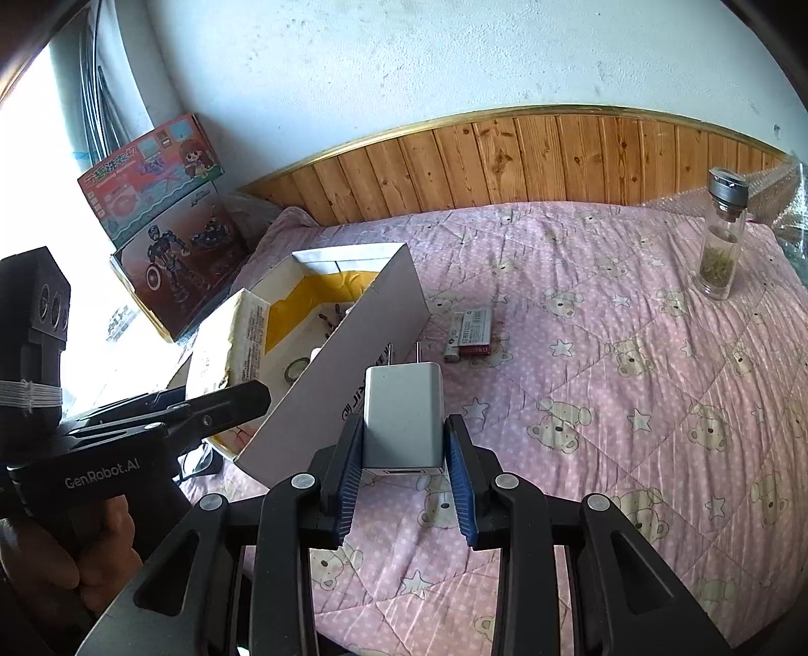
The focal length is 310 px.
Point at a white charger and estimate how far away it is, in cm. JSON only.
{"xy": [402, 442], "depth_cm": 10.8}
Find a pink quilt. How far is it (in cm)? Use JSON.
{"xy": [657, 397], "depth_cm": 24.0}
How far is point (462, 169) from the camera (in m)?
0.63
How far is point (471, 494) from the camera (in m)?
0.08
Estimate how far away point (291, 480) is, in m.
0.08
